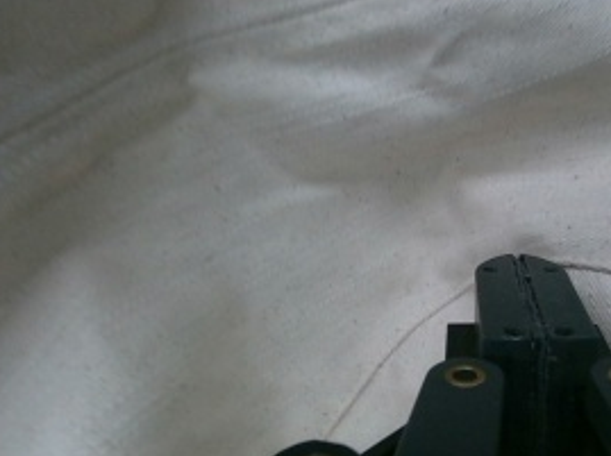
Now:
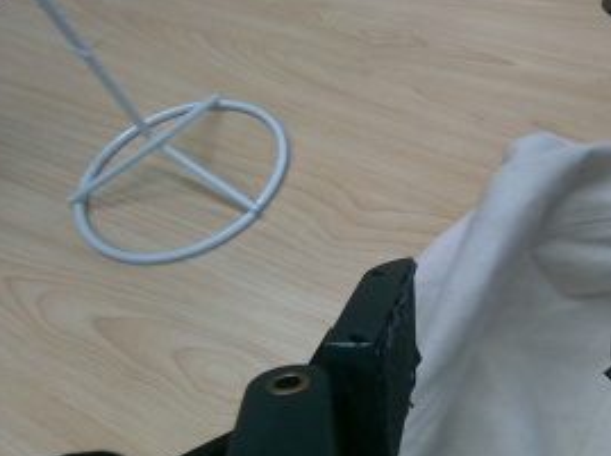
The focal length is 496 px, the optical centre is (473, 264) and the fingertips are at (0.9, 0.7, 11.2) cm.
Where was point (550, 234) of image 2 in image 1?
[219, 45]
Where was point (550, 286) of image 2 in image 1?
[262, 157]
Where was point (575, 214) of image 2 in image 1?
out of view
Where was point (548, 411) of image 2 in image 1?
[267, 382]
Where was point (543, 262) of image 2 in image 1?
[219, 101]
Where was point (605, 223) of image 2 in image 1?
[318, 14]
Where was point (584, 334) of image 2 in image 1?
[350, 247]
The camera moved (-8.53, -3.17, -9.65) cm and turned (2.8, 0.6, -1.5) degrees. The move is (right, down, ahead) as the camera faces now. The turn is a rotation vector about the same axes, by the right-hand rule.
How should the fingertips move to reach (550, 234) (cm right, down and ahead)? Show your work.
In image 1: (219, 45)
Lens distortion: small
Corrected for the turn = (219, 45) rotated by (-2.8, -0.6, 1.5) degrees = (223, 66)
Disparity in x = 223 - 550 = -327 px
Pixels from centre = 223 - 473 = -250 px
Depth = (focal length · move right - pixels from centre · move ahead) / disparity = (496 · (-8.53) - (-250) · (-9.65)) / (-327) = (-4230.88 - 2412.5) / (-327) = -6643.38 / (-327) = 20.3 cm
Right of the camera = (x - centre x) · depth / focal length = (550 - 473) · 20.3 / 496 = 3.2 cm
Down from the camera = (y - centre y) · depth / focal length = (234 - 264) · 20.3 / 496 = -1.2 cm
From the fingertips = (right, down, depth) - fingertips = (3.2, -1.2, 20.3) - (0.9, 0.7, 11.2) = (2.3, -1.9, 9.1) cm
Is that point where the fingertips would close? no
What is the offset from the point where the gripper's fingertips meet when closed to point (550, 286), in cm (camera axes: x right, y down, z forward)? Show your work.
In image 1: (262, 157)
Lens distortion: small
Corrected for the turn = (262, 157) rotated by (-2.8, -0.6, 1.5) degrees = (260, 176)
Disparity in x = 260 - 550 = -290 px
Pixels from centre = 260 - 473 = -213 px
Depth = (focal length · move right - pixels from centre · move ahead) / disparity = (496 · (-8.53) - (-213) · (-9.65)) / (-290) = (-4230.88 - 2055.45) / (-290) = -6286.33 / (-290) = 21.7 cm
Right of the camera = (x - centre x) · depth / focal length = (550 - 473) · 21.7 / 496 = 3.4 cm
Down from the camera = (y - centre y) · depth / focal length = (286 - 264) · 21.7 / 496 = 1.0 cm
From the fingertips = (right, down, depth) - fingertips = (3.4, 1.0, 21.7) - (0.9, 0.7, 11.2) = (2.5, 0.3, 10.5) cm
Is that point where the fingertips would close? no
